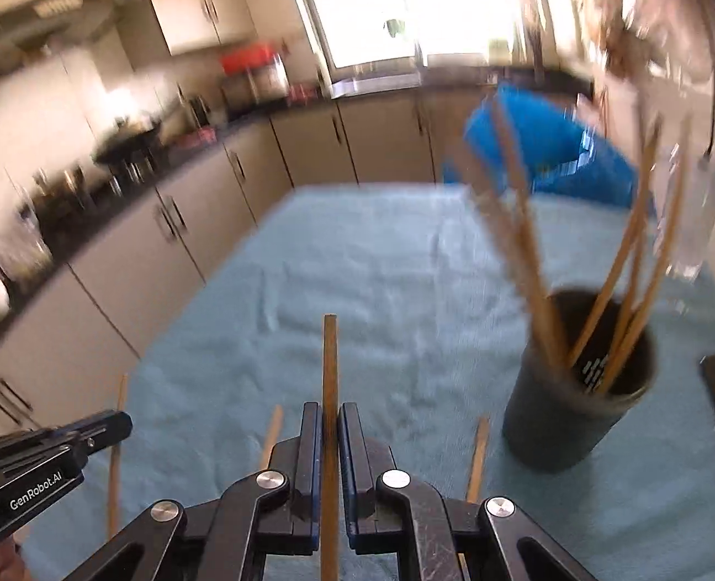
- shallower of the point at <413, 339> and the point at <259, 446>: The point at <259, 446>
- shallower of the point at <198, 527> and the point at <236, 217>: The point at <198, 527>
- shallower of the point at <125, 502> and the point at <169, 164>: The point at <125, 502>
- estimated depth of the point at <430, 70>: 125.6 cm
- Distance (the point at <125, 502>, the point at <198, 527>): 24.9 cm
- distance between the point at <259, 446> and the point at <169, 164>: 115.3 cm
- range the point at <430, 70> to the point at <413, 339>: 143.4 cm
